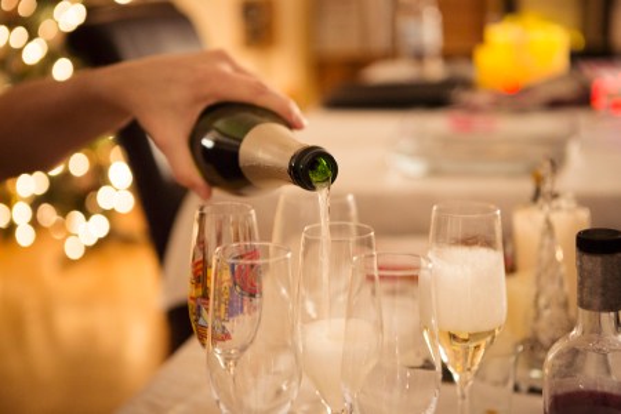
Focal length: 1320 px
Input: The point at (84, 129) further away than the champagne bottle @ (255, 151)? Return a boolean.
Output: true
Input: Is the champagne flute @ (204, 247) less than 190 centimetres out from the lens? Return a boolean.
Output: true
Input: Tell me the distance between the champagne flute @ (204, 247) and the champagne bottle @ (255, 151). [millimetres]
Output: Somewhere around 89 millimetres.
